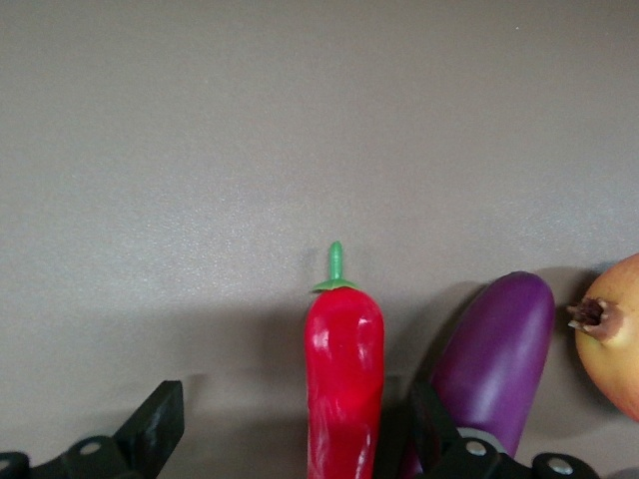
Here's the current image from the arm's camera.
How far up or down in the gripper frame must the TCP shift to be aligned with the red chili pepper at (344,379), in centimeters?
1.4 up
Relative to the gripper, is the red chili pepper at (344,379) on the left? Answer yes or no.
No.
In the gripper's own frame, where vertically is the purple eggplant at (495,363) compared with the gripper's line of pointing, in centimeters?
1.8 up
What lateral correction lines the TCP up with the purple eggplant at (495,363), in centimeters?
7.6 to the right
